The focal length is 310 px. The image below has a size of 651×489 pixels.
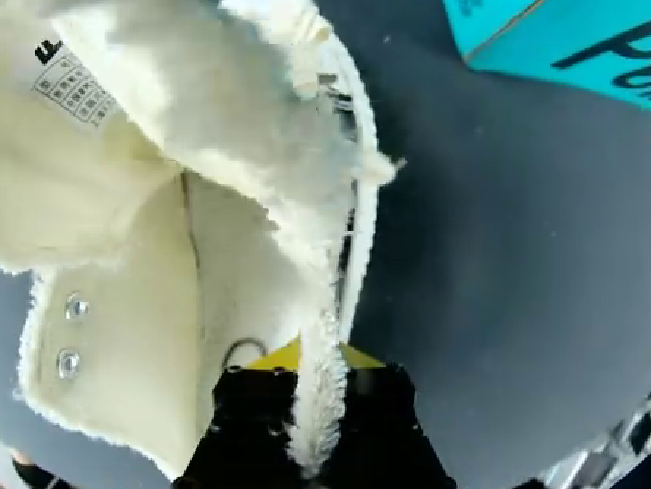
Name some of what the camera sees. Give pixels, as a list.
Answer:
- shoe (128, 173)

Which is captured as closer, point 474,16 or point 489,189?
point 474,16

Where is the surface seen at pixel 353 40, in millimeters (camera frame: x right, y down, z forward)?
(16, -109, 140)

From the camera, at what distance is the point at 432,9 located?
0.453 ft

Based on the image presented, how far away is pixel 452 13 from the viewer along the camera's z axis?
130mm

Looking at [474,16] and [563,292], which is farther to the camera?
[563,292]

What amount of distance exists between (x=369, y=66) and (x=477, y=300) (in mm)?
144

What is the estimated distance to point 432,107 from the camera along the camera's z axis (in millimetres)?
148

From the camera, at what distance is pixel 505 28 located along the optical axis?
0.317 ft

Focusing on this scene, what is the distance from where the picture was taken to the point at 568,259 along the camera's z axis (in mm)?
166

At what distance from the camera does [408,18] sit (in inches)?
5.47

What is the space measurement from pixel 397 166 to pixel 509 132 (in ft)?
0.252

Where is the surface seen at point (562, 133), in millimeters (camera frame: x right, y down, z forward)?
(159, -70, 153)

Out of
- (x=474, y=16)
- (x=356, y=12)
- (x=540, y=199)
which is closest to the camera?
(x=474, y=16)

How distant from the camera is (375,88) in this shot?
145 mm

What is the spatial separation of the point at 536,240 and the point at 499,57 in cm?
11.1

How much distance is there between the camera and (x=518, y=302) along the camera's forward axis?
0.548 feet

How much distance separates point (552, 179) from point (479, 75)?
0.263 ft
